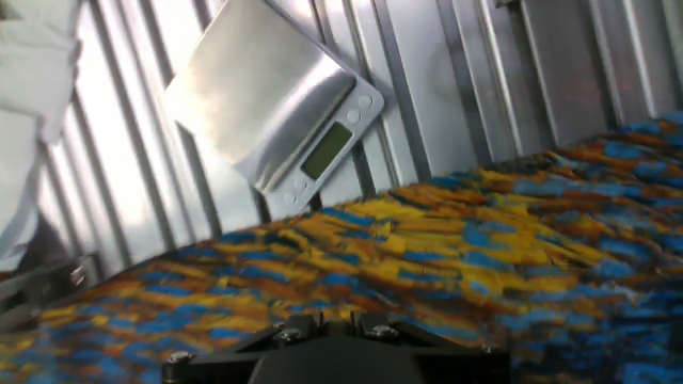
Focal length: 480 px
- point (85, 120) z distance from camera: 12.4 inches.
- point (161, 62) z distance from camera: 12.0 inches.
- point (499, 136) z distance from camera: 11.7 inches.
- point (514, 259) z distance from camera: 11.9 inches.
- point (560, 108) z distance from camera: 11.5 inches.
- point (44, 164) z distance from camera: 12.7 inches.
